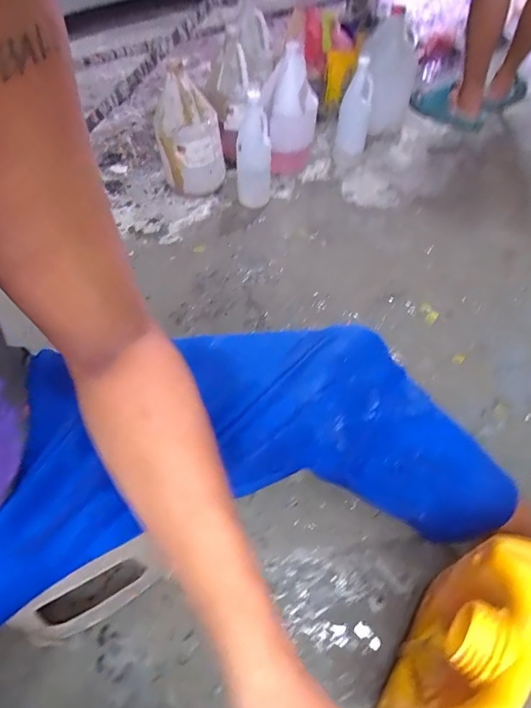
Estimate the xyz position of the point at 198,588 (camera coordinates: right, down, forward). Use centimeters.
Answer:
(-4.0, 14.1, 26.5)

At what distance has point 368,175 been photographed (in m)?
1.321

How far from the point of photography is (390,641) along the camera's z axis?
56.5cm

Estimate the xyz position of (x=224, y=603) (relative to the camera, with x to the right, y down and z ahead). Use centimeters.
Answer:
(-2.3, 14.4, 25.4)

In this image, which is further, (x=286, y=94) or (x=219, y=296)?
(x=286, y=94)

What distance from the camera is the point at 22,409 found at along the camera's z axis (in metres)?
0.393

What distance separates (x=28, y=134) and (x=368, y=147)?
4.647 feet

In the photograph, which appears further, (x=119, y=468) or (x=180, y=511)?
(x=119, y=468)

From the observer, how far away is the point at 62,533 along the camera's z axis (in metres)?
0.359

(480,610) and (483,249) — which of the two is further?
(483,249)

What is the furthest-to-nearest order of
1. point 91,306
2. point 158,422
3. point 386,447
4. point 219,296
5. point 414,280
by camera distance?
point 414,280 > point 219,296 > point 386,447 > point 158,422 > point 91,306

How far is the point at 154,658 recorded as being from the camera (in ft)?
1.800

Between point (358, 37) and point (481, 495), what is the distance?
5.200 feet

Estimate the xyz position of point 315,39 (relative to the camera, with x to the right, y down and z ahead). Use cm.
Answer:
(18.5, -116.7, 163.5)

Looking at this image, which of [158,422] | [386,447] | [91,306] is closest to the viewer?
[91,306]

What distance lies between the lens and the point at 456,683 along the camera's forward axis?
0.449 meters

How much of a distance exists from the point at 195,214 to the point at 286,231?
0.235 m

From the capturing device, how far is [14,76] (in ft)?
0.585

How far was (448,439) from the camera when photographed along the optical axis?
20.13 inches

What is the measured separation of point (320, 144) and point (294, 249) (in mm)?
524

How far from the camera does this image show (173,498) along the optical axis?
280 mm

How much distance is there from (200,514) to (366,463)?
0.246m

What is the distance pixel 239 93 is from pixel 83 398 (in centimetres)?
112.4
